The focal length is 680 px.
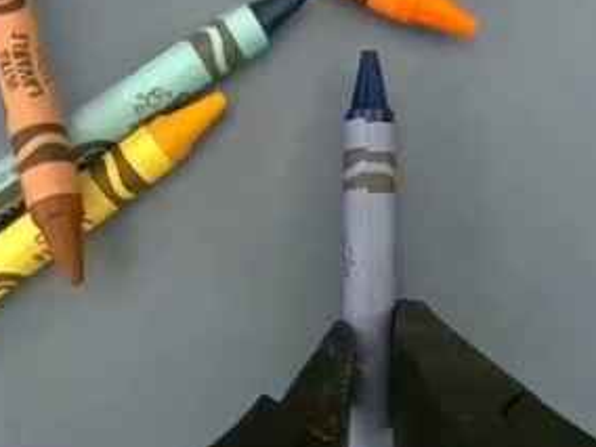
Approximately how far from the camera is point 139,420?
0.114m

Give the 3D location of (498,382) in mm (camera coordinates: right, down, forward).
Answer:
(23, 19, 80)

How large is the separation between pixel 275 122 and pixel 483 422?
0.209 ft

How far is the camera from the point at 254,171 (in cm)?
11.5

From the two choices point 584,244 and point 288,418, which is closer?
point 288,418

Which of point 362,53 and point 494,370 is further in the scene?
point 362,53

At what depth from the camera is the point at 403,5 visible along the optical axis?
0.110m

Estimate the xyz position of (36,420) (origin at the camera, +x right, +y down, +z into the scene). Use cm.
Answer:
(-4.5, 3.4, 11.4)

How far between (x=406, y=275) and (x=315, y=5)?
48 millimetres

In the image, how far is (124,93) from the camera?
0.362 feet

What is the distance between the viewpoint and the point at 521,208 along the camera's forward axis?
0.114m

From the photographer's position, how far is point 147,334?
0.375ft

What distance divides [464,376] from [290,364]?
39 mm

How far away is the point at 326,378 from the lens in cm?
8.0

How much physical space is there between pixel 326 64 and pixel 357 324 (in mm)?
44

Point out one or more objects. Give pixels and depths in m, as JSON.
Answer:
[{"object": "blue-grey crayon", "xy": [368, 198], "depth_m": 0.105}]

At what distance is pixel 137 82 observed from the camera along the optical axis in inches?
4.35
